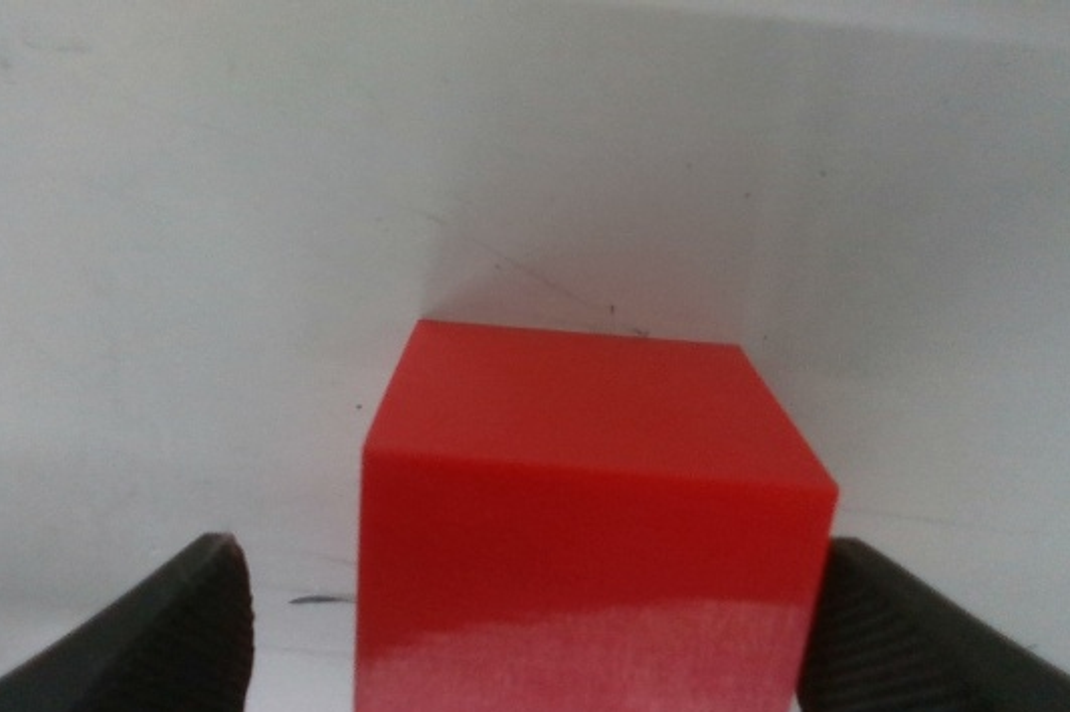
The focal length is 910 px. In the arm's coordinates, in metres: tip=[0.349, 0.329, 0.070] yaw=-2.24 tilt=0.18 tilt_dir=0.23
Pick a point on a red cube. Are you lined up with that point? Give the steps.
Red cube: pixel (592, 501)
Where the gripper would land: (524, 603)
Offset right in the picture ≈ 0.009 m
Offset up in the picture ≈ 0.020 m
Picture right, in the arm's axes = (cos(yaw), sin(yaw)) = (cos(-2.24), sin(-2.24)) = (-0.620, -0.784)
Picture up, in the arm's axes = (-sin(yaw), cos(yaw)) = (0.784, -0.620)
Move = offset right · picture right + offset up · picture up = 0.009 · (-0.620, -0.784) + 0.020 · (0.784, -0.620) = (0.010, -0.019) m
New position = tip + move = (0.349, 0.329) + (0.010, -0.019) = (0.359, 0.310) m
Distance to move = √(0.010² + (-0.019)²) = 0.021 m
Lined up (within 0.02 m)? 0.021 ≥ 0.02, so no
